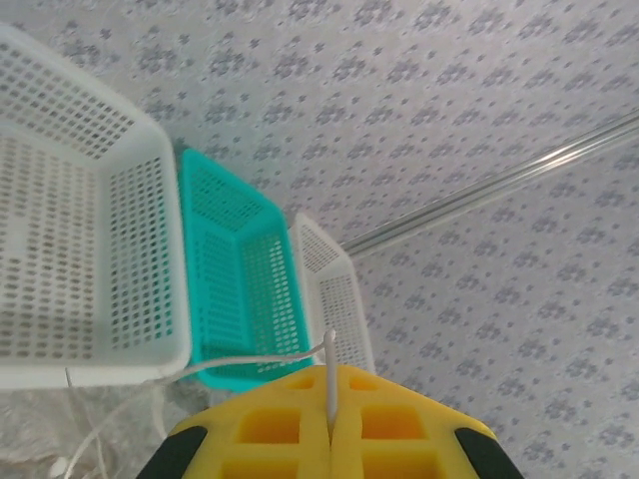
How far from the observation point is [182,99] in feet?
1.81

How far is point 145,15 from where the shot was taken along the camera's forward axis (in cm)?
44.7

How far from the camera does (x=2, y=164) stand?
0.43 meters

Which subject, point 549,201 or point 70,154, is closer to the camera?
point 70,154

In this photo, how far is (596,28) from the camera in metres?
0.60

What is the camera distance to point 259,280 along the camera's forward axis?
2.385 feet

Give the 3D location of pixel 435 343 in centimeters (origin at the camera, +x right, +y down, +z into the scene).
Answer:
(24.8, 23.1, 86.9)

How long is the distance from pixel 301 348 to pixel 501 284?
1.547ft

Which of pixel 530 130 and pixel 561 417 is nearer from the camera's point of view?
pixel 561 417

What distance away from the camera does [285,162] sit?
71.4cm

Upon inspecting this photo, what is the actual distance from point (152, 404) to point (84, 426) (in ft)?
0.28

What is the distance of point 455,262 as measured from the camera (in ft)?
2.98

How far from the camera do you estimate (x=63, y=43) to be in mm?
454

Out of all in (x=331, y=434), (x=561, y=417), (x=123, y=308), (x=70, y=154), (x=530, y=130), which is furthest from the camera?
(x=530, y=130)

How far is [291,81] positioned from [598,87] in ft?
1.89

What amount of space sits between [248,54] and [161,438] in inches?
19.58

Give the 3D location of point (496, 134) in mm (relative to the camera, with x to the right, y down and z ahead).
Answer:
(341, -210, 771)

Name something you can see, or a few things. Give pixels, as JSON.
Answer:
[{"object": "thin white cable", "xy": [329, 364]}]
